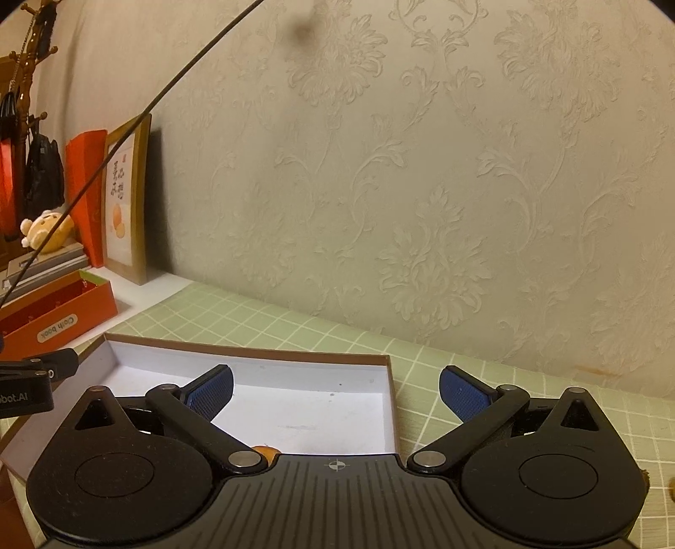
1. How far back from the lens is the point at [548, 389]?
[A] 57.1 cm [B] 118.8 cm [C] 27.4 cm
[C] 27.4 cm
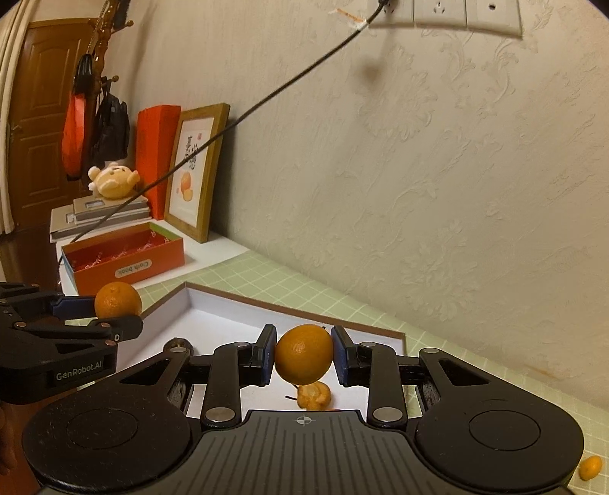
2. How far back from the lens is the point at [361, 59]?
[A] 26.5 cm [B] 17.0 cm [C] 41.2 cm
[C] 41.2 cm
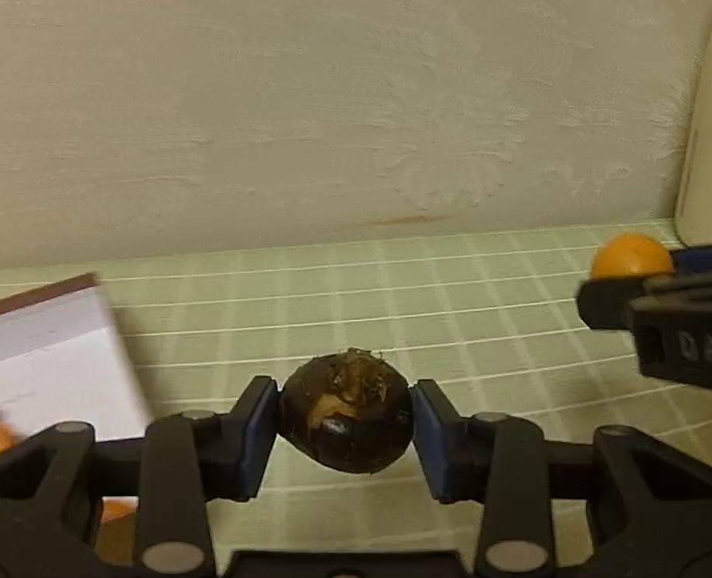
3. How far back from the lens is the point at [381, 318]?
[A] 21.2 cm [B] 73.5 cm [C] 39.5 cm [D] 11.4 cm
[C] 39.5 cm
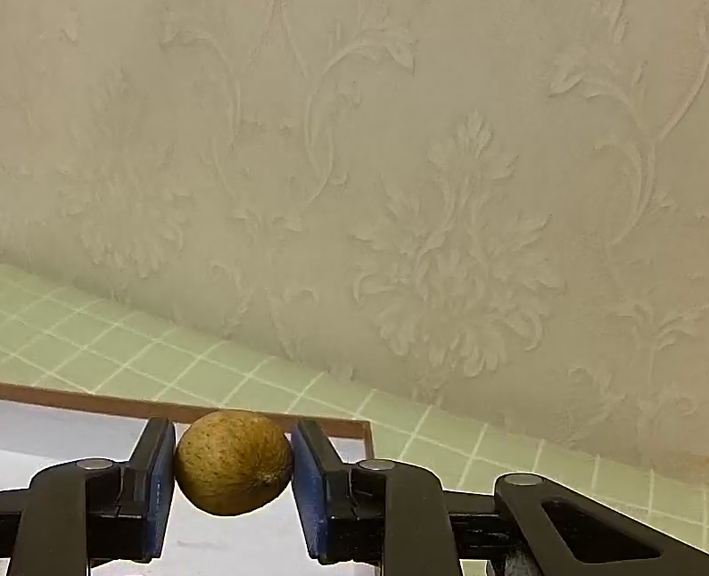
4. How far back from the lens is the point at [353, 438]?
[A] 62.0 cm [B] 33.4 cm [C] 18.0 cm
[B] 33.4 cm
